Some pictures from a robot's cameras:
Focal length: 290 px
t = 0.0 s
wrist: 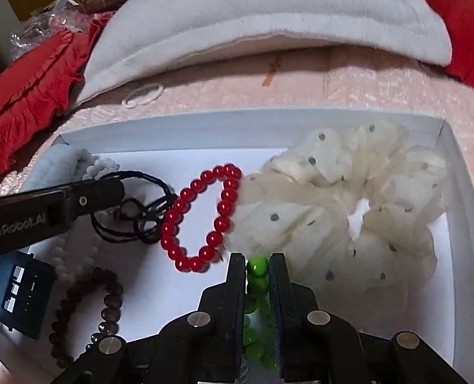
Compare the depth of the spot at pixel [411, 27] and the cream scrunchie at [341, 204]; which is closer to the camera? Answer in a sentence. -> Comparing how far the spot at pixel [411, 27] and the cream scrunchie at [341, 204] are from the camera, the nearer is the cream scrunchie at [341, 204].
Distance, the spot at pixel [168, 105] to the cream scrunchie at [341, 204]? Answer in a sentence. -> Going straight from the spot at pixel [168, 105] to the cream scrunchie at [341, 204] covers 209 mm.
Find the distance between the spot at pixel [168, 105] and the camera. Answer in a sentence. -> The distance from the camera to the spot at pixel [168, 105] is 276 mm.
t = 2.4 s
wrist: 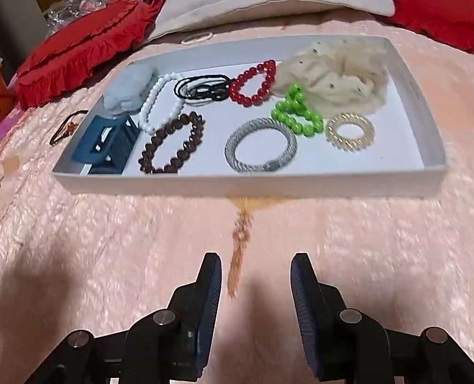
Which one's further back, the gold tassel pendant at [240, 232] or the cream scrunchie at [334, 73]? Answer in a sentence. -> Given the gold tassel pendant at [240, 232] and the cream scrunchie at [334, 73], the farther one from the lens is the cream scrunchie.
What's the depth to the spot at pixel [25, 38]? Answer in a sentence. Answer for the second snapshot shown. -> The spot at pixel [25, 38] is at a depth of 1176 mm.
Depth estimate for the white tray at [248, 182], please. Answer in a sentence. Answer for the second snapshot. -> From where the picture was taken, the white tray at [248, 182] is about 200 mm away.
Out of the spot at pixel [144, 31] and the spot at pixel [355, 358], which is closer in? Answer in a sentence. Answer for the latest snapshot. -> Weighing the spot at pixel [144, 31] against the spot at pixel [355, 358] for camera distance, the nearer is the spot at pixel [355, 358].
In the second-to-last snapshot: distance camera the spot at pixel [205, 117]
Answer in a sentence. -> The spot at pixel [205, 117] has a depth from the camera of 201 mm.
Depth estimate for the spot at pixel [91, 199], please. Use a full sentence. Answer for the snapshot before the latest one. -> The camera's distance to the spot at pixel [91, 199] comes out to 151 mm.
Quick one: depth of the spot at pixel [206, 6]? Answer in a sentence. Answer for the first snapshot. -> The spot at pixel [206, 6] lies at roughly 225 mm from the camera.
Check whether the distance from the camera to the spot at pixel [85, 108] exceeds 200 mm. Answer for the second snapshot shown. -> yes
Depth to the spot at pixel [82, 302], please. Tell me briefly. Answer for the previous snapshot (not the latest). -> The depth of the spot at pixel [82, 302] is 168 mm.
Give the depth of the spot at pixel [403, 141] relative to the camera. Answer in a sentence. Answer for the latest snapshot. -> From the lens, the spot at pixel [403, 141] is about 211 mm away.
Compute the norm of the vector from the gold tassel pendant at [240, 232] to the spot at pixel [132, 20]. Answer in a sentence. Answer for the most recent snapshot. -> The straight-line distance between the gold tassel pendant at [240, 232] and the spot at pixel [132, 20] is 431 mm.
